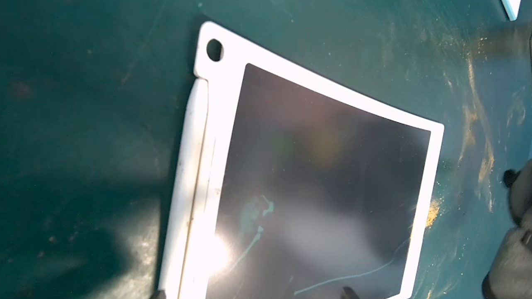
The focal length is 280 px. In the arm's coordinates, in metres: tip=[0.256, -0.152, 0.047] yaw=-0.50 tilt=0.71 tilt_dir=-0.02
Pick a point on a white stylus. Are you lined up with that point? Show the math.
White stylus: pixel (189, 175)
Spot straight below the gripper: (207, 250)
Error right in the image ~ -0.006 m
Error up in the image ~ 0.032 m
Image right, in the arm's axes = (cos(yaw), sin(yaw)) = (cos(-0.50), sin(-0.50)) = (0.878, -0.479)
Image up, in the arm's axes = (-sin(yaw), cos(yaw)) = (0.479, 0.878)
Move = error right * image right + error up * image up = -0.006 * (0.878, -0.479) + 0.032 * (0.479, 0.878) = (0.010, 0.031) m
Target = tip + move = (0.256, -0.152) + (0.010, 0.031) = (0.266, -0.121) m
Length of the move = sqrt(0.010**2 + 0.031**2) = 0.033 m
Lined up (within 0.02 m)? 0.033 >= 0.02, so no
